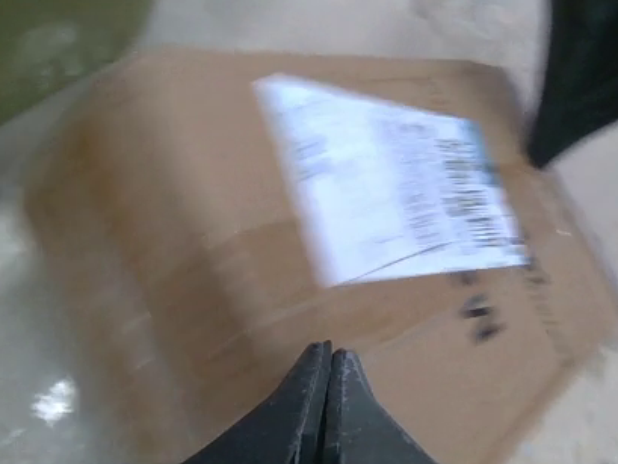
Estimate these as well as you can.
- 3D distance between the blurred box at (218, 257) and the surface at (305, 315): 3.2 cm
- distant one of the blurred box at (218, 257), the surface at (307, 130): the surface at (307, 130)
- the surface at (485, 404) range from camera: 21.8 cm
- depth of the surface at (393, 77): 26.5 cm
